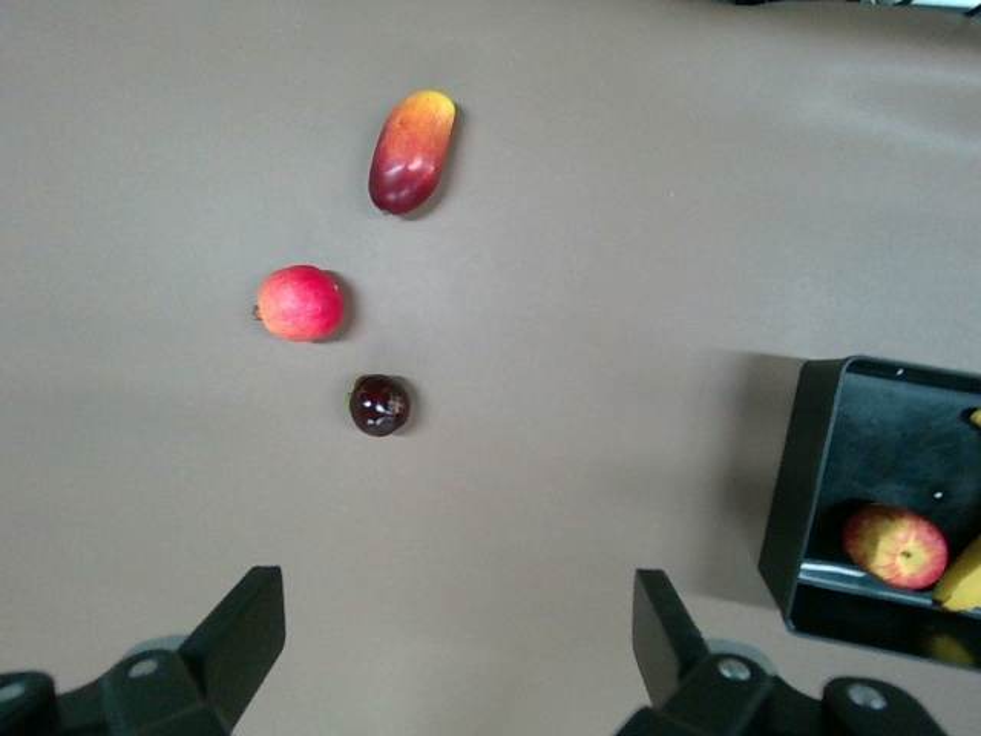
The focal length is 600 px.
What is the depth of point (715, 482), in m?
0.595
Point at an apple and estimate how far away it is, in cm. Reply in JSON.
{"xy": [897, 545], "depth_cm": 51.4}
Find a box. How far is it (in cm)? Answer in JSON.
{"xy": [880, 430], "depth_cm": 57.1}
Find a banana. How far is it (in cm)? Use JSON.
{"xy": [958, 586], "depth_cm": 53.7}
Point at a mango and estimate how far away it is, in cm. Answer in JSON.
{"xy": [414, 141], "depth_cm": 54.2}
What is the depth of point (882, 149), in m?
0.549
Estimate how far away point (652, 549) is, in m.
0.607
